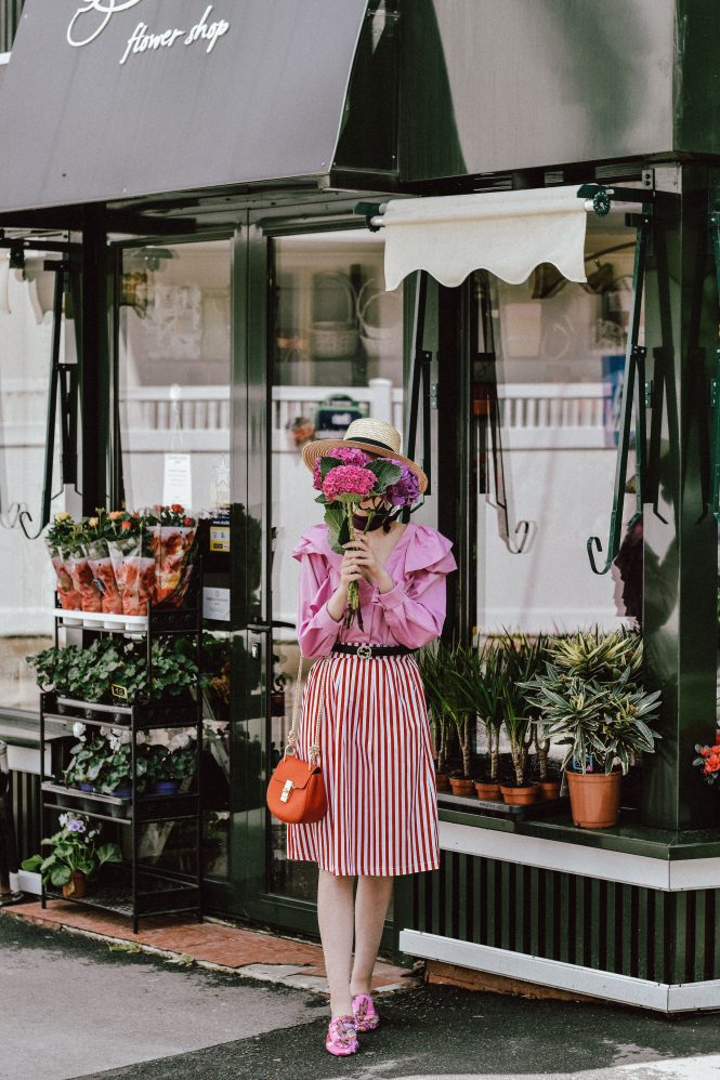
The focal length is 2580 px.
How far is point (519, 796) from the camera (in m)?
9.038
